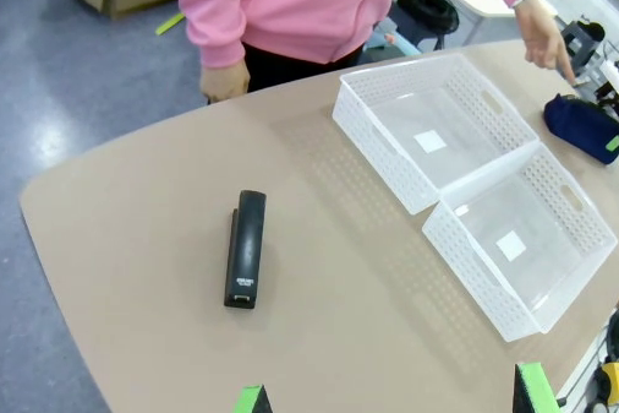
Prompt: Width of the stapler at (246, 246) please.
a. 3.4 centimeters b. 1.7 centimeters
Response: a

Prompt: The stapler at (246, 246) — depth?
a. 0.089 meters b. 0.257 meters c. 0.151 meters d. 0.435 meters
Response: d

